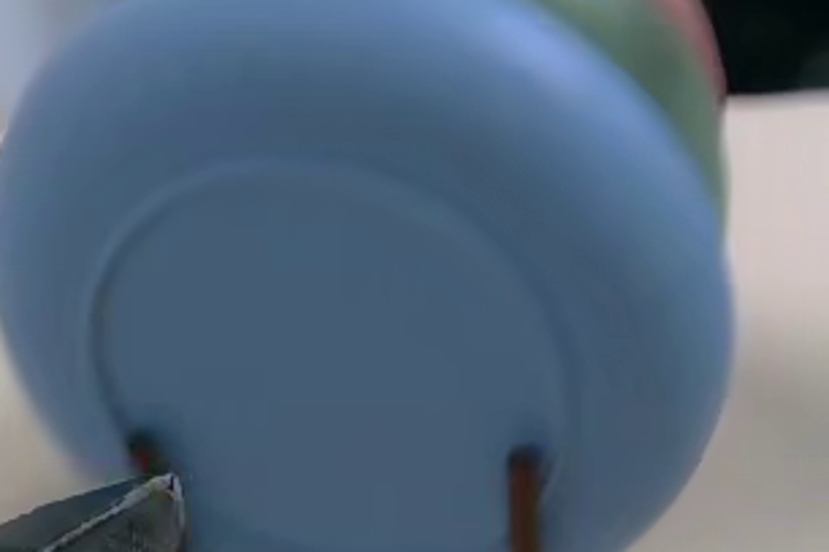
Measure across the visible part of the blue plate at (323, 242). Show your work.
Physical size: about 17.5 cm
Edge pixels: (79, 33), (650, 523)
Size in pixels = sqrt((650 - 79)^2 + (523 - 33)^2) = 752 px
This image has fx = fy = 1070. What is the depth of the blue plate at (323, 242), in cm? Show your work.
Depth = focal length * physical size / size in pixels = 1070 * 17.5 / 752 = 24.9 cm
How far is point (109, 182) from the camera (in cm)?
23.2
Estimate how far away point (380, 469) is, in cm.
26.5
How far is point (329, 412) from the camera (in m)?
0.256
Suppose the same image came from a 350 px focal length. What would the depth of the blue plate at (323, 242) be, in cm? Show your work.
Depth = focal length * physical size / size in pixels = 350 * 17.5 / 752 = 8.1 cm
